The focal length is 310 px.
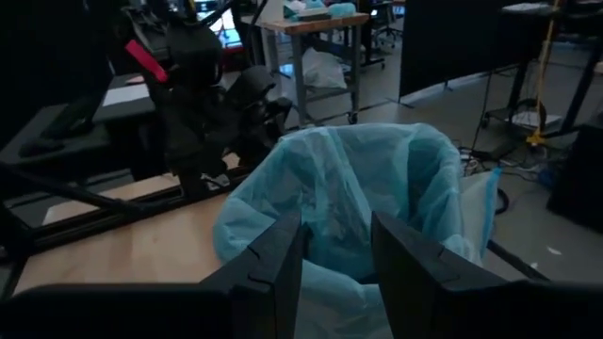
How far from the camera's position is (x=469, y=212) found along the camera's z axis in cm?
56.5

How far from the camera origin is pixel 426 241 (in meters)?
0.08

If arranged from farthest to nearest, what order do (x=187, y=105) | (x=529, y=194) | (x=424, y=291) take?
(x=529, y=194) > (x=187, y=105) > (x=424, y=291)

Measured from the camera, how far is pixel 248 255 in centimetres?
7.0

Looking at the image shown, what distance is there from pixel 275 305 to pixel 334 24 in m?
2.63

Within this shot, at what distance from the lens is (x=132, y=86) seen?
120.1cm

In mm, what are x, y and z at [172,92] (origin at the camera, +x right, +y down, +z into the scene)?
(-198, -115, 448)

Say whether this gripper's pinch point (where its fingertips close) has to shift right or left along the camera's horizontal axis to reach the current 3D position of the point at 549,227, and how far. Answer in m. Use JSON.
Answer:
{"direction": "right", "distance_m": 1.467}

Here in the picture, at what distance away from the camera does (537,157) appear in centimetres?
231.0

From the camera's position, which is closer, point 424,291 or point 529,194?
point 424,291

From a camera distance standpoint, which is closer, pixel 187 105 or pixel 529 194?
pixel 187 105

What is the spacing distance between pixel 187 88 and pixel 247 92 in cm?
8.7

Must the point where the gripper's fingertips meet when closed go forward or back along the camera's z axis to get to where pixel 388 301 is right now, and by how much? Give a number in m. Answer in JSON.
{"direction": "back", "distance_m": 0.025}

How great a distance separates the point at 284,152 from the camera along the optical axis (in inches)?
12.29

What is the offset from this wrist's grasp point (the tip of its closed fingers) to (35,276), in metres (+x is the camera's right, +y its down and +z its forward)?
(-0.525, 0.183, 0.461)

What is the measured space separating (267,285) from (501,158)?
281.3 centimetres

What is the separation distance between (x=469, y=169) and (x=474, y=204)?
6.474 ft

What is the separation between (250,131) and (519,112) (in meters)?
2.87

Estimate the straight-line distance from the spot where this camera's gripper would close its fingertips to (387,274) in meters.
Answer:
0.03

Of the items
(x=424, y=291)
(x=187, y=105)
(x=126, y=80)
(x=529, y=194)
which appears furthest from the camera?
(x=529, y=194)

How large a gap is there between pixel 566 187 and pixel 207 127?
6.881 ft

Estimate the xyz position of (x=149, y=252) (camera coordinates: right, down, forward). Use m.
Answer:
(-0.316, 0.167, 0.607)

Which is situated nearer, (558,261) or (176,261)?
(176,261)

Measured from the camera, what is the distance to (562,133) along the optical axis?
2294 mm

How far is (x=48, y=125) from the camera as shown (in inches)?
41.45

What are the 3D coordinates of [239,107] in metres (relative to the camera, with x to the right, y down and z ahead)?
(-0.099, -0.094, 0.455)

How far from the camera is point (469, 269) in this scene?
6.2 cm
